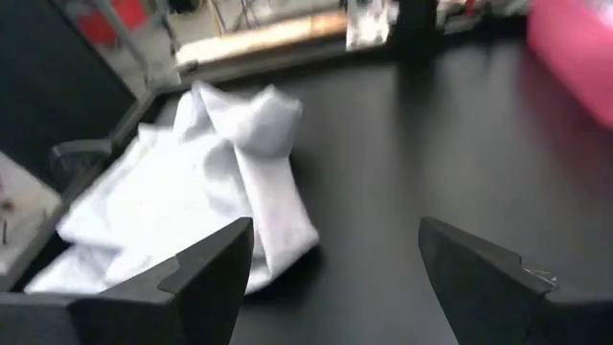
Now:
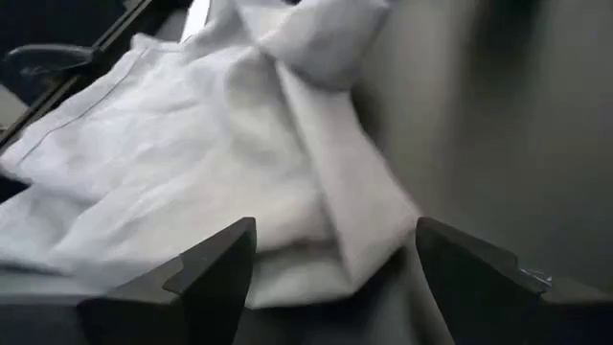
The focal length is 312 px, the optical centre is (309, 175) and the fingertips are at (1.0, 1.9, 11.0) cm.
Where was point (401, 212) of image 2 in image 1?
[304, 233]
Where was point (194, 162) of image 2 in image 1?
[185, 217]
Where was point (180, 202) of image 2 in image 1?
[176, 244]
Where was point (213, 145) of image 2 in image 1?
[196, 205]
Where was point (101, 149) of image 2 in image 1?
[122, 214]
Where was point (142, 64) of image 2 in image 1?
[147, 150]
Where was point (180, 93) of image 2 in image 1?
[174, 171]
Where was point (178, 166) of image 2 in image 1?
[174, 220]
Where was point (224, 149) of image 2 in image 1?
[203, 208]
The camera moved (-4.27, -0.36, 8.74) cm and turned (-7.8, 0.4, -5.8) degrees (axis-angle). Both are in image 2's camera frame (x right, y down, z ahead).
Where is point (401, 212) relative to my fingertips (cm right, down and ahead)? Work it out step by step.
Same point in image 1: (304, 233)
Lens distortion: small
Corrected for the turn = (304, 233) rotated by (7.8, -0.4, 5.8) degrees = (298, 189)
Shift in x = 298 − 401 = -103 px
Pixels from centre = 298 − 309 = -11 px
Depth = (focal length × move right − pixels from centre × move ahead) ÷ shift = (312 × (-4.27) − (-11) × 8.74) ÷ (-103) = (-1332.24 − (-96.14)) ÷ (-103) = -1236.1 ÷ (-103) = 12.0 cm
Right of the camera = (x − centre x) × depth ÷ focal length = (401 − 309) × 12.0 ÷ 312 = 3.5 cm
Down from the camera = (y − centre y) × depth ÷ focal length = (212 − 175) × 12.0 ÷ 312 = 1.4 cm
Offset = (right, down, depth) − fingertips = (3.5, 1.4, 12.0) − (1.0, 1.9, 11.0) = (2.5, -0.5, 1.0) cm
Would the fingertips close on that exact spot? maybe
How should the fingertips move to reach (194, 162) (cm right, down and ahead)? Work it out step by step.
Same point in image 1: (185, 217)
Lens distortion: small, but the parallax is too slight for a reliable depth
Depth ≈ 16.0 cm
Right of the camera = (x − centre x) × depth ÷ focal length = (194 − 309) × 16.0 ÷ 312 = -5.9 cm
Down from the camera = (y − centre y) × depth ÷ focal length = (162 − 175) × 16.0 ÷ 312 = -0.7 cm
Offset = (right, down, depth) − fingertips = (-5.9, -0.7, 16.0) − (1.0, 1.9, 11.0) = (-6.9, -2.6, 5.0) cm
Would the fingertips close on that exact spot? no
